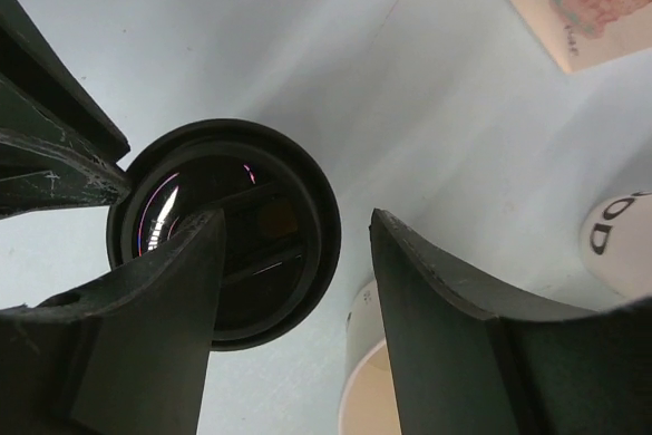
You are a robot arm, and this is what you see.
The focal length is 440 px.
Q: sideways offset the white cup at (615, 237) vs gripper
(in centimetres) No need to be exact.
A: 17 cm right
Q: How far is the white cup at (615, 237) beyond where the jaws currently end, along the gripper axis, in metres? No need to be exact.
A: 0.04 m
